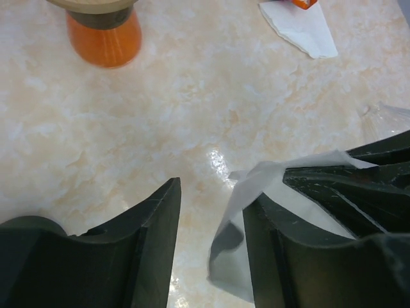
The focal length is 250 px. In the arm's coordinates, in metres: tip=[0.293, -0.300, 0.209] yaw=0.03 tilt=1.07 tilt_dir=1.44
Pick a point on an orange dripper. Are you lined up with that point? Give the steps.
Orange dripper: pixel (103, 35)
Where the gripper would land if lowered straight down: (171, 192)
Error right in the image ≈ -0.086 m
Error up in the image ≈ 0.165 m
Image right, in the arm's axes = (cos(yaw), sin(yaw)) = (cos(0.03), sin(0.03)) = (1.000, 0.030)
Image up, in the arm's axes = (-sin(yaw), cos(yaw)) = (-0.030, 1.000)
Move = error right * image right + error up * image up = -0.086 * (1.000, 0.030) + 0.165 * (-0.030, 1.000) = (-0.091, 0.162) m
Target = tip + move = (0.293, -0.300) + (-0.091, 0.162) = (0.202, -0.138) m
Distance to move = sqrt((-0.091)^2 + 0.162^2) = 0.186 m
Lined up (within 0.02 m)? 0.186 >= 0.02, so no
